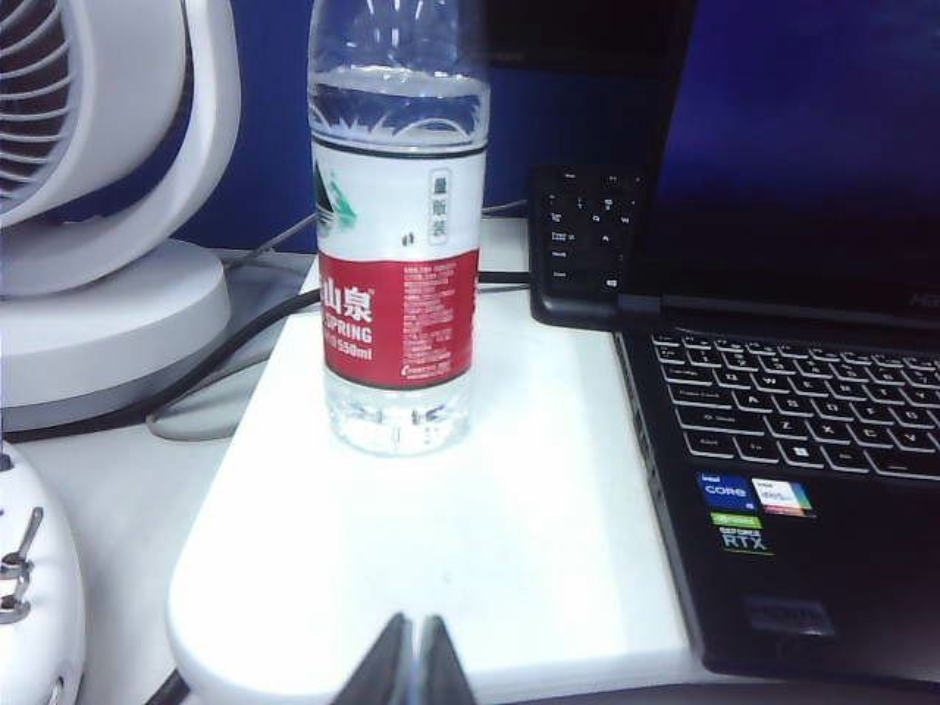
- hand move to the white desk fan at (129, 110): left: 0.169 meters / up: 0.024 meters / forward: 0.285 meters
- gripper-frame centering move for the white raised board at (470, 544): right: 0.004 meters / down: 0.097 meters
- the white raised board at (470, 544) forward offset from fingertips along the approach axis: 0.112 meters
